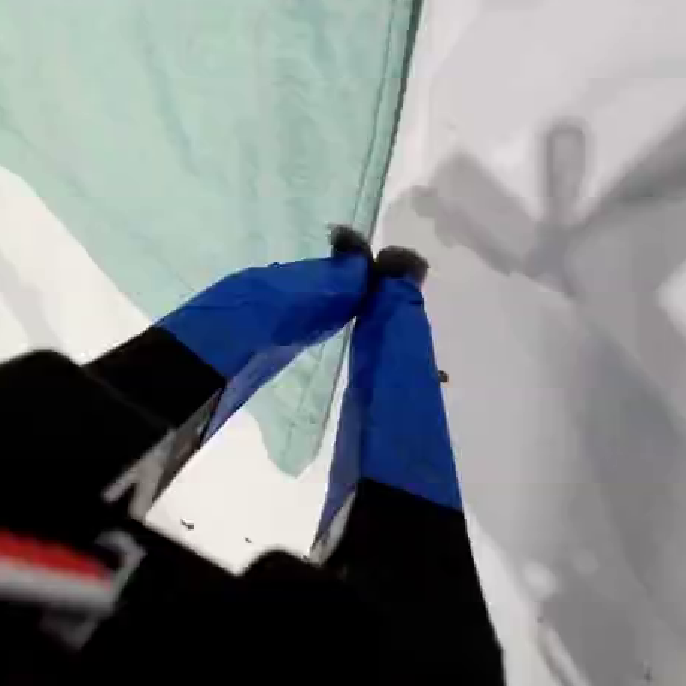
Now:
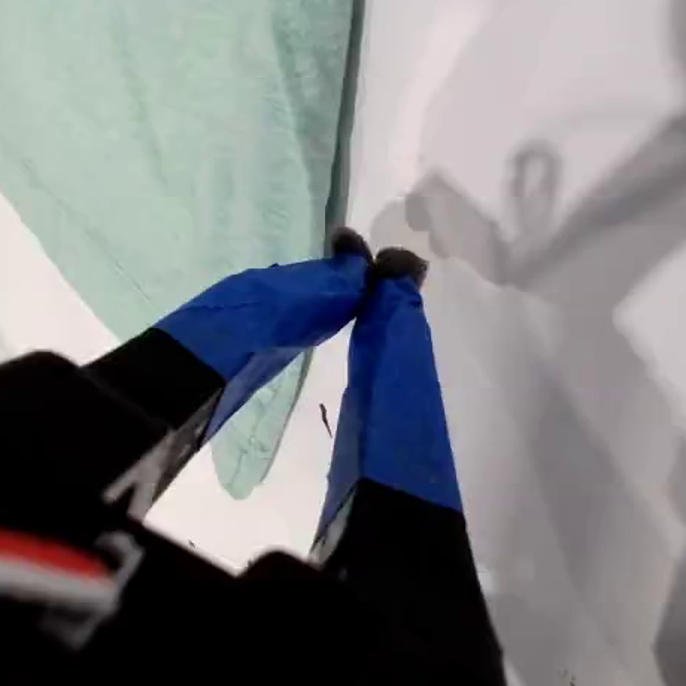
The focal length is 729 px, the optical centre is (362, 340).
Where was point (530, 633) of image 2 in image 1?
[598, 624]
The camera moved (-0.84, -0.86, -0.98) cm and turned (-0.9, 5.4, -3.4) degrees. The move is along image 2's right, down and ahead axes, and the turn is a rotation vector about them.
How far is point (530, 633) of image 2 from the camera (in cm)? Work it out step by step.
Match in image 1: (598, 624)
Lens distortion: small
Without the rotation = (598, 624) rotated by (0.9, -5.4, 3.4) degrees = (507, 615)
Parallax in x = 507 - 530 = -23 px
Pixels from centre = 507 - 362 = 145 px
Depth = (focal length * move right - pixels from centre * move ahead) / parallax = (729 * (-0.84) - 145 * (-0.98)) / (-23) = (-612.36 - (-142.1)) / (-23) = -470.26 / (-23) = 20.4 cm
